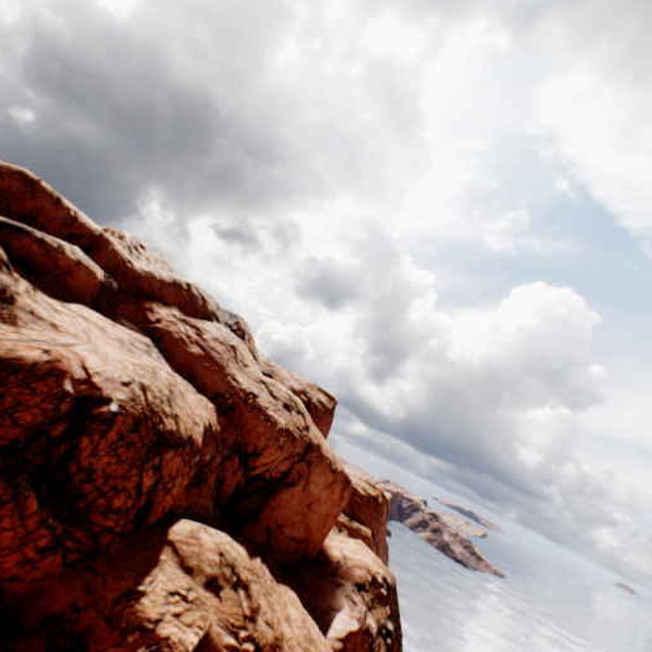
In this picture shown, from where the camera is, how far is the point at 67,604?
1506cm

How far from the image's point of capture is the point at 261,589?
21.7 meters

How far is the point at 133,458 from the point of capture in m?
17.3

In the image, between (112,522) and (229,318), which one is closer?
(112,522)

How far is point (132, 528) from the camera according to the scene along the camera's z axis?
17895 millimetres

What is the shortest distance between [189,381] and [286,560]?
1701cm

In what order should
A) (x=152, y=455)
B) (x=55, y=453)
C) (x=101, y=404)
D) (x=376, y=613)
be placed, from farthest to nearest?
(x=376, y=613), (x=152, y=455), (x=101, y=404), (x=55, y=453)

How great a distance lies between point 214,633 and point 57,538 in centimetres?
793

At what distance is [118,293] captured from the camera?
2871cm

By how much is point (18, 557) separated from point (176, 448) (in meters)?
7.13

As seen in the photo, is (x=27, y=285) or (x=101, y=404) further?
(x=27, y=285)

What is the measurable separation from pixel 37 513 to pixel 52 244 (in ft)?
53.5

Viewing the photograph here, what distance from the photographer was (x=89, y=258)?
88.4 ft

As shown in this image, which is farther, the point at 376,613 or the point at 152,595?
the point at 376,613

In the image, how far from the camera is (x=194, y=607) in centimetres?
1767

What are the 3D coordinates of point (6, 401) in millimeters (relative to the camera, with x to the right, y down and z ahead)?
(-11787, 2814, 14457)

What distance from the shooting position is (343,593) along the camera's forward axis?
103 feet

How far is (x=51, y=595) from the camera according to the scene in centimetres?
1496

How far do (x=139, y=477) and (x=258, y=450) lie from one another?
1223cm

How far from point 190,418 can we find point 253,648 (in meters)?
11.2

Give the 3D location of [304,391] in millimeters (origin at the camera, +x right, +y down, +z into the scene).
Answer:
(-2375, 6994, 42854)

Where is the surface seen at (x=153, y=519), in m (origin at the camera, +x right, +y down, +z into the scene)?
(-8.64, 9.69, 19.97)

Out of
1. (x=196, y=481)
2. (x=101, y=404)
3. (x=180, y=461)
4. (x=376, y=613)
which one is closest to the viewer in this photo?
(x=101, y=404)
